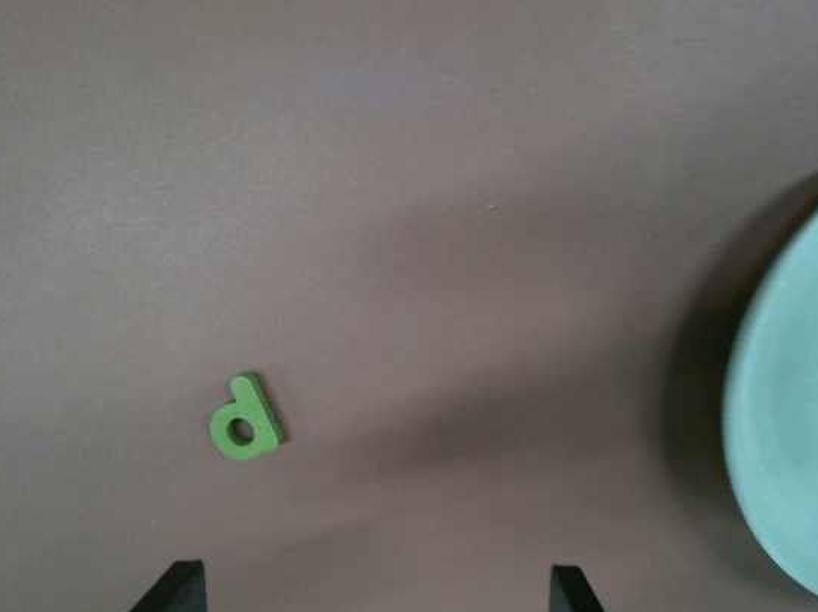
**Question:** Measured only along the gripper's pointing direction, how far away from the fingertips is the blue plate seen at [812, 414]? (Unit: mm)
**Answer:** roughly 71 mm

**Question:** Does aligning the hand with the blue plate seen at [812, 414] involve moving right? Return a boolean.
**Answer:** true

